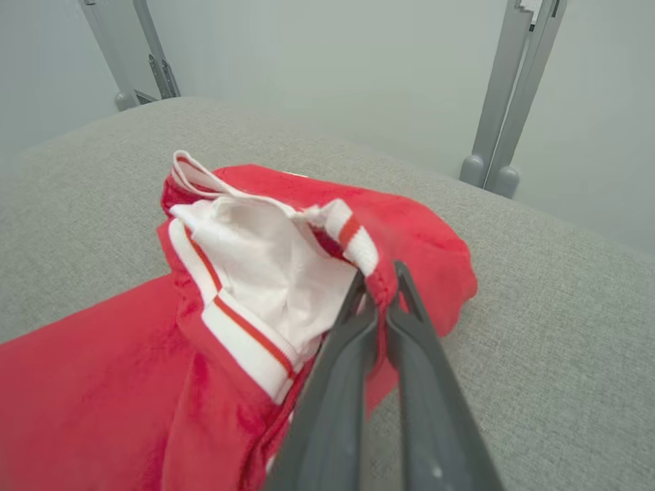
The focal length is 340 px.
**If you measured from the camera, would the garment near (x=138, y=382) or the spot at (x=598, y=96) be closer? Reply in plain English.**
The garment near (x=138, y=382) is nearer the lens.

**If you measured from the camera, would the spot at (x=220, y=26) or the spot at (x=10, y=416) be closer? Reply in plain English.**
The spot at (x=10, y=416) is nearer the lens.

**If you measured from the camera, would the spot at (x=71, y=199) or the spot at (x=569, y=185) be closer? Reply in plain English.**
The spot at (x=71, y=199) is nearer the lens.

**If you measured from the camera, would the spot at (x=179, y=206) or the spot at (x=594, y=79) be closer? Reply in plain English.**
The spot at (x=179, y=206) is nearer the lens.

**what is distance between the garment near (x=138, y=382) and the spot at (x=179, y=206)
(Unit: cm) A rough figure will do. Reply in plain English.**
9 centimeters or so.

